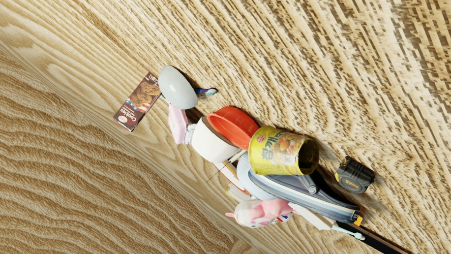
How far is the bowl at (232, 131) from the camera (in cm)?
94.9
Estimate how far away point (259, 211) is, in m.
1.223
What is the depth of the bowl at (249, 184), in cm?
113.9
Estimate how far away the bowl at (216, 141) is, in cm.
105.2
